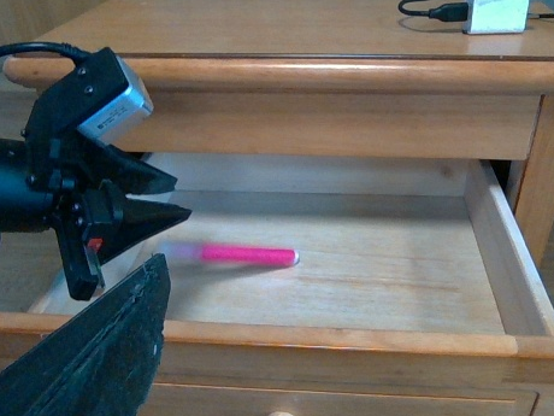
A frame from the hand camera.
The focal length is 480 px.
How far the fingers are from the drawer at 302,340? Answer: My estimate: 6.8 inches.
What's the lateral misalignment of the pink marker at 180,250 relative to the jaws? Answer: It's 5.7 inches to the left.
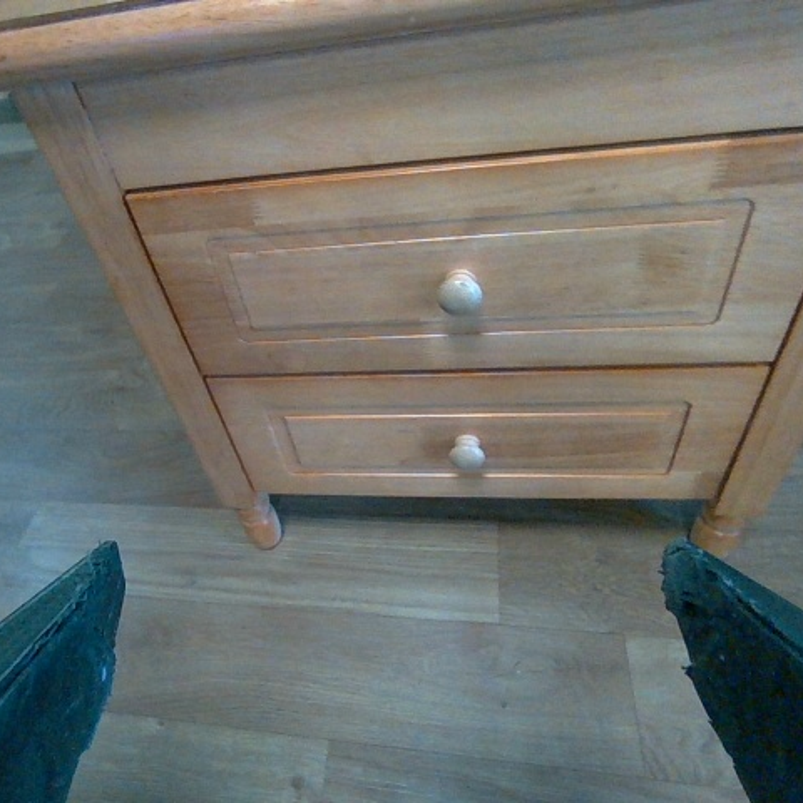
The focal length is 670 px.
How far the fingers are from the round pale knob at 459,293? Answer: My estimate: 11.5 inches.
What's the lateral misalignment of the drawer at 631,434 relative to the jaws? Answer: It's 8.0 inches to the right.
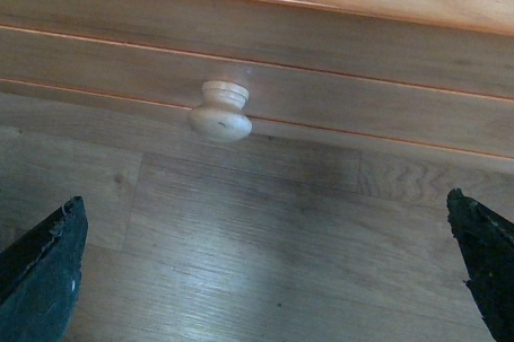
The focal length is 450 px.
How far the fingers are from the drawer at 444,119? Answer: My estimate: 3.9 inches.
What's the lateral misalignment of the round pale knob at 218,120 relative to the jaws? Answer: It's 0.4 inches to the left.
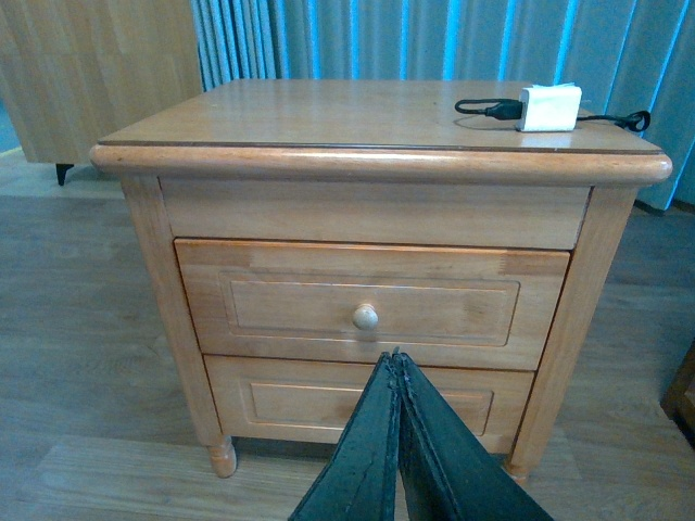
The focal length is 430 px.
How far the fingers are from the white charger block at 551,107? Answer: My estimate: 14.1 inches.
What's the lateral misalignment of the drawer at 457,306 relative to the jaws? Answer: It's 3.9 inches to the right.
